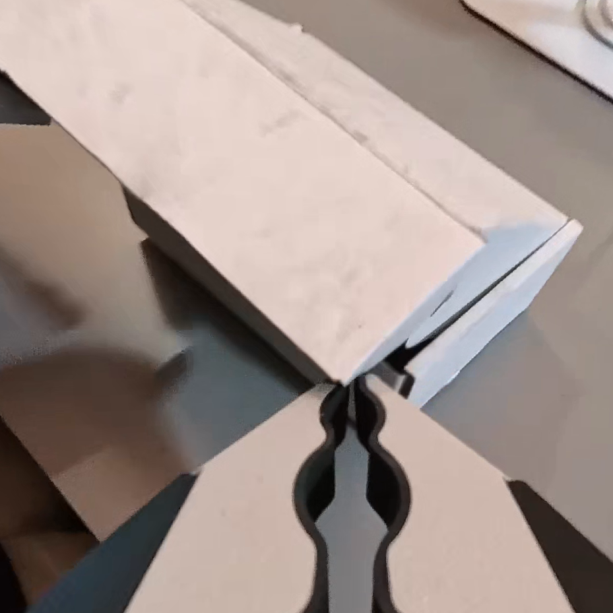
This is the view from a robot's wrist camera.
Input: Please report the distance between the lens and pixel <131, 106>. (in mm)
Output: ~157 millimeters
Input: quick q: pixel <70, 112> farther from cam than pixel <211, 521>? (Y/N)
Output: Y
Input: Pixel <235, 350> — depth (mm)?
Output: ~231 millimeters
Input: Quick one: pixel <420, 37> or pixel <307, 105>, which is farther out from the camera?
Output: pixel <420, 37>
